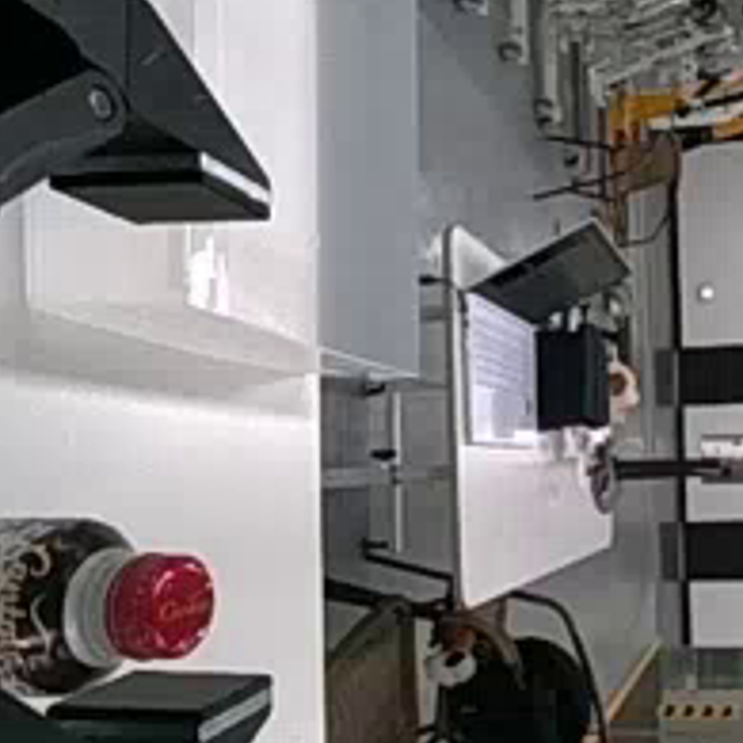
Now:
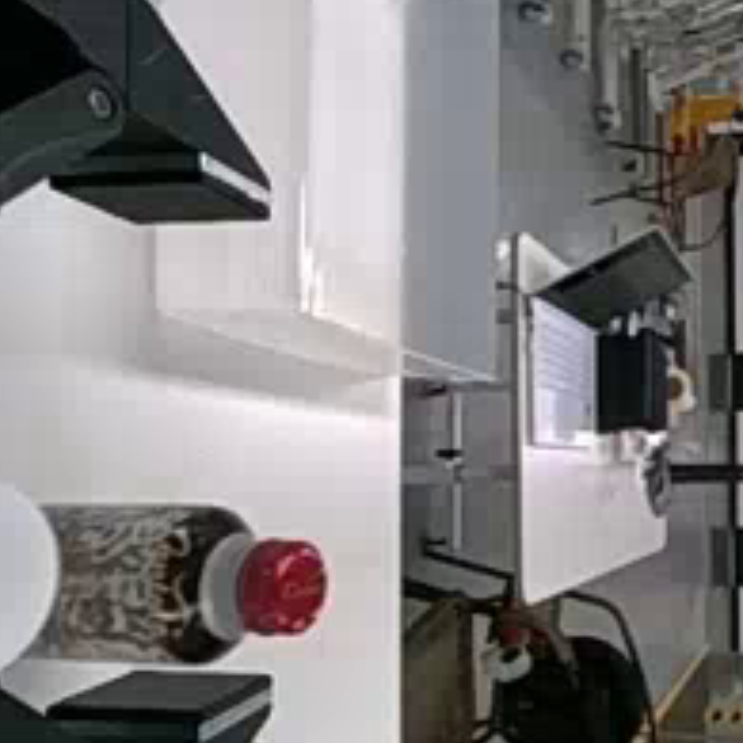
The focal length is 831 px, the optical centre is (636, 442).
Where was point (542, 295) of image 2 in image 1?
[477, 291]
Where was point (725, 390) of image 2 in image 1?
[672, 385]
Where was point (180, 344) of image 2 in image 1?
[60, 342]
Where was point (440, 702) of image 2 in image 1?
[380, 711]
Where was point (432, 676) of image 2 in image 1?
[371, 684]
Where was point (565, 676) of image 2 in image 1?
[511, 678]
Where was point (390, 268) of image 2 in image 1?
[305, 261]
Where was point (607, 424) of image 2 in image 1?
[548, 421]
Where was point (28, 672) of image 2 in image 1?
out of view
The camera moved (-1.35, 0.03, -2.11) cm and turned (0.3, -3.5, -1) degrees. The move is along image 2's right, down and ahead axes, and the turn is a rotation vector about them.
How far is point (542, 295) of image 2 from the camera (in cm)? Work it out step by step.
Same point in image 1: (477, 291)
Lens distortion: small
Without the rotation = (477, 291) rotated by (-0.3, 3.5, 1) degrees = (532, 295)
Parallax in x = 532 - 542 = -10 px
Pixels from centre = 532 - 636 = -104 px
Depth = (focal length * move right - pixels from centre * move ahead) / parallax = (831 * (-1.35) - (-104) * (-2.11)) / (-10) = (-1121.85 - 219.44) / (-10) = -1341.29 / (-10) = 134.1 cm
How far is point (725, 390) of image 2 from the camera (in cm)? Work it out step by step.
Same point in image 1: (672, 385)
Lens distortion: small
Without the rotation = (672, 385) rotated by (-0.3, 3.5, 1) degrees = (724, 390)
Parallax in x = 724 - 725 = -1 px, too small to triangulate
Depth: about 697.0 cm
